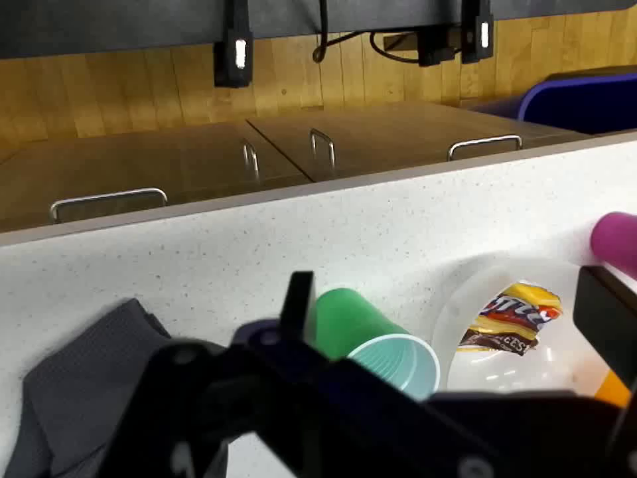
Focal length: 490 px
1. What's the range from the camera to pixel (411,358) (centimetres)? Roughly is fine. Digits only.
38
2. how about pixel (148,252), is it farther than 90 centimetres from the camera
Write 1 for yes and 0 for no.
0
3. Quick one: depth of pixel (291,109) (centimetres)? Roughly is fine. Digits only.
133
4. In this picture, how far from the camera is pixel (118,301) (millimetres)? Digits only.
413
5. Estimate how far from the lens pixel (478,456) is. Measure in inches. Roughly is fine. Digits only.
3
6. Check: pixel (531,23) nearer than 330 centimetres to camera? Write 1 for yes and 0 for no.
1
